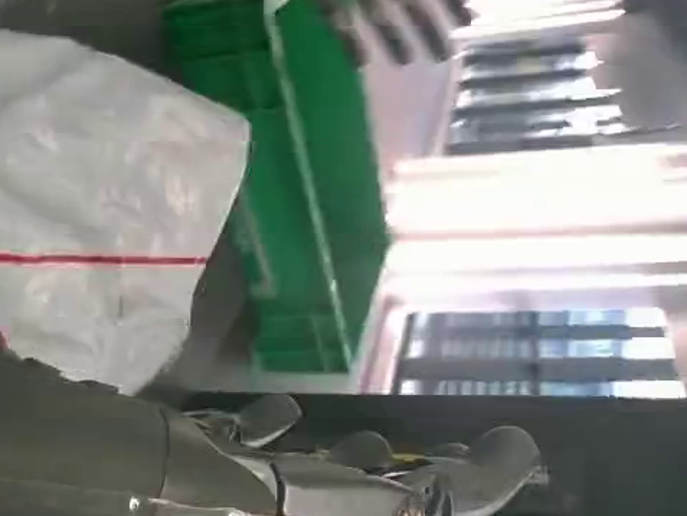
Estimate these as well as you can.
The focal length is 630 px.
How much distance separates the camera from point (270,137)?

51.7 cm

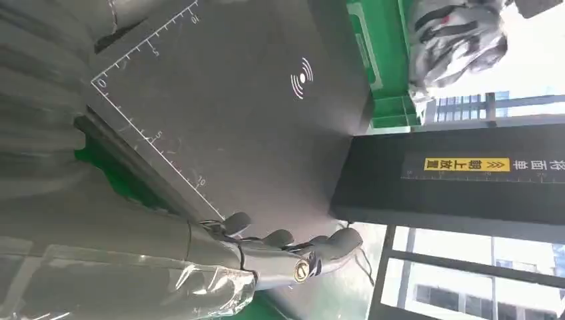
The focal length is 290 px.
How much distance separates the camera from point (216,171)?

24.1 cm

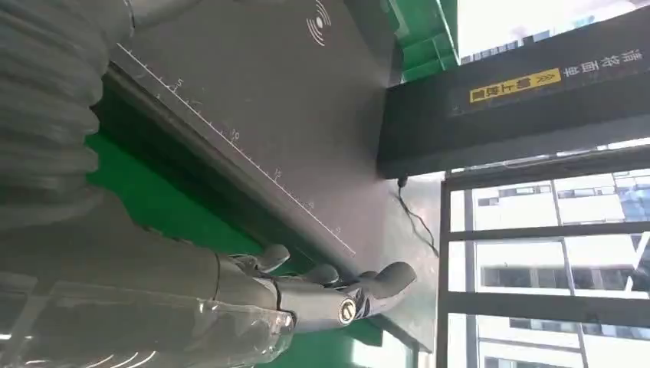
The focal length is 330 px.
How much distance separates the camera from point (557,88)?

34.7 cm

